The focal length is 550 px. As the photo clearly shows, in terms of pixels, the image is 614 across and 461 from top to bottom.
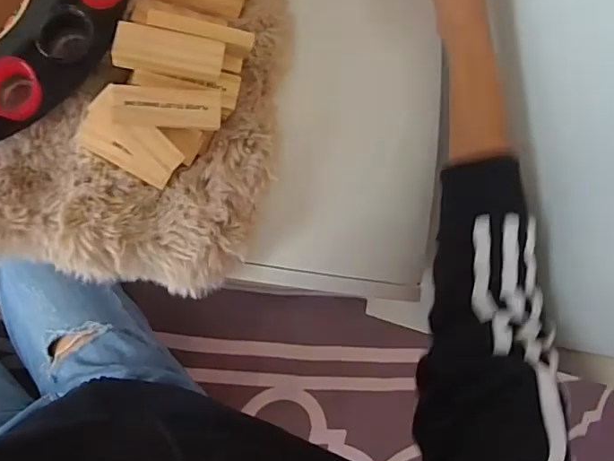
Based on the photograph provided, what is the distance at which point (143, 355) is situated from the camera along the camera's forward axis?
567 millimetres

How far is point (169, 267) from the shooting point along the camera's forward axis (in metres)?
0.366

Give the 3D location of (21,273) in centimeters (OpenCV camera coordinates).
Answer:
(-33.9, 6.0, 60.0)

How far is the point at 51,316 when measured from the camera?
1.848ft

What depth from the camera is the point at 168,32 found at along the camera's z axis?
0.315m

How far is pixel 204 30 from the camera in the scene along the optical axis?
32.1 cm

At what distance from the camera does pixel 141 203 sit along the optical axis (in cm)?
36.0

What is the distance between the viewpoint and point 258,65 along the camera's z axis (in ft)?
1.245

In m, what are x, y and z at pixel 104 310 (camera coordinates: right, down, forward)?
(-0.225, 0.095, 0.593)

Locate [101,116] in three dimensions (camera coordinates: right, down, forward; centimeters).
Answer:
(-12.8, -7.2, 32.3)

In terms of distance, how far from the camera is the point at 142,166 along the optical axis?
343 millimetres

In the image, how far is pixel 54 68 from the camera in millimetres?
313
